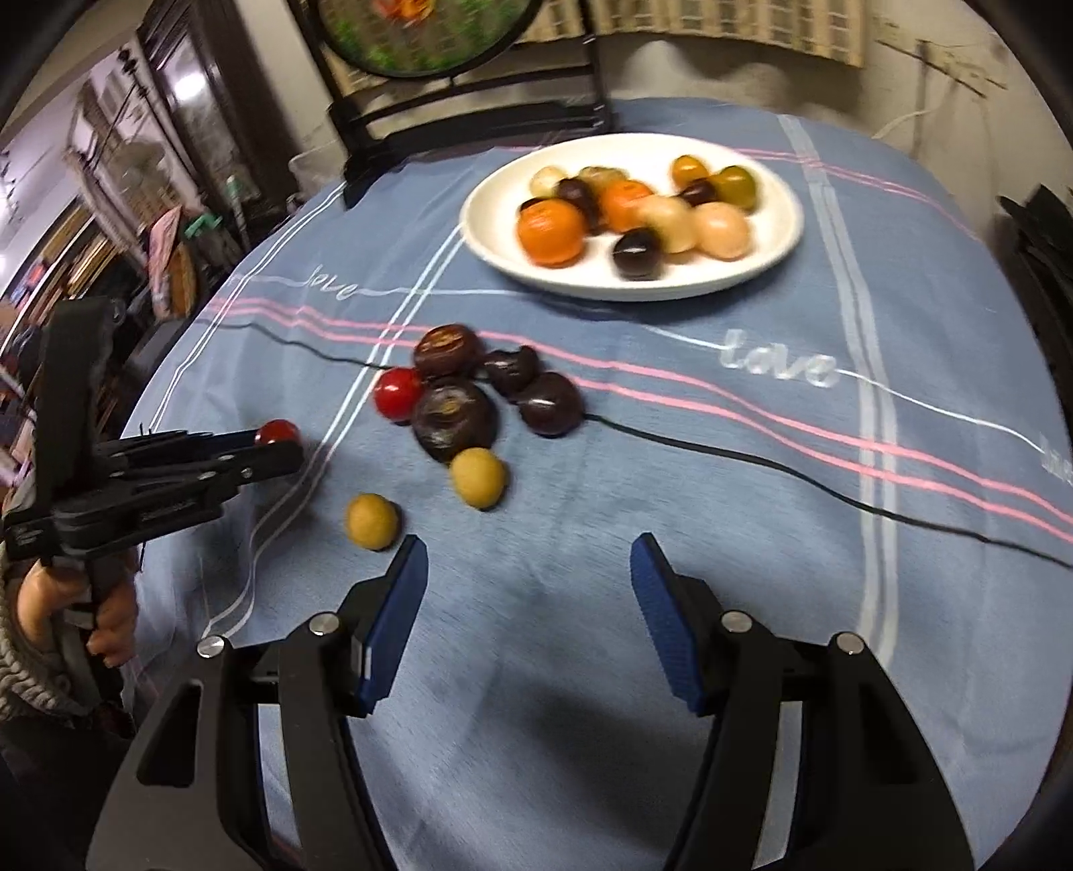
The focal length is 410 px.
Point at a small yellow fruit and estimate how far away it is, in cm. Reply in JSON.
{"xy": [478, 473], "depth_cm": 18.4}
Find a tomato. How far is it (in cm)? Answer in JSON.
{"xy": [400, 388], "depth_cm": 21.9}
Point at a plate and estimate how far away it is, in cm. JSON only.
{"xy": [646, 155], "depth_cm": 31.1}
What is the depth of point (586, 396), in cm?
21.2
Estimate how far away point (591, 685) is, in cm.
13.9
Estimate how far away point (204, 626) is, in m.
0.180
